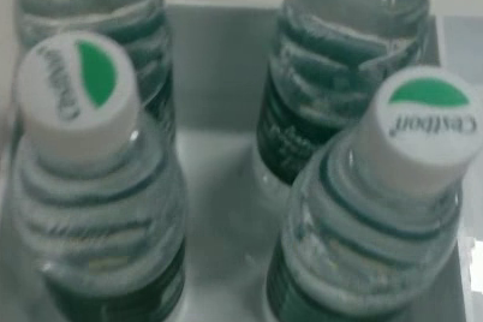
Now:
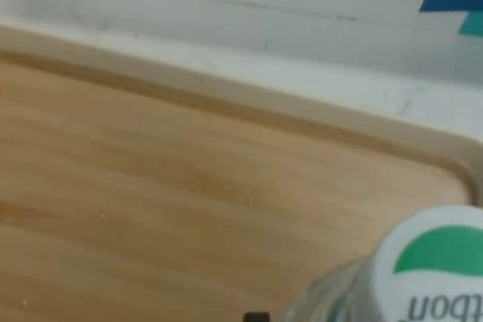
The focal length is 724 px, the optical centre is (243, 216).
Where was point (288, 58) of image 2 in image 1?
out of view
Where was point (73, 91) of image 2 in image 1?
out of view
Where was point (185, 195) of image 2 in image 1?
out of view
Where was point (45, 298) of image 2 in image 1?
out of view
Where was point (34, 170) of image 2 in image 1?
out of view
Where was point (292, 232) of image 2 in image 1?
out of view
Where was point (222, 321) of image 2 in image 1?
out of view
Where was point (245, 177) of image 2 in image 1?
out of view
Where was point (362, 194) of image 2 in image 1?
out of view
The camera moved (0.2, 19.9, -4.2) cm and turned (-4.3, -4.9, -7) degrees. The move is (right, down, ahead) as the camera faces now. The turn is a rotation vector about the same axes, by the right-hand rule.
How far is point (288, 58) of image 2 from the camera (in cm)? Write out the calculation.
In image 1: out of view, so can't triangulate
Depth ≈ 38.1 cm
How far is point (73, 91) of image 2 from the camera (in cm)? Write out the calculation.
In image 1: out of view, so can't triangulate
Depth ≈ 36.9 cm
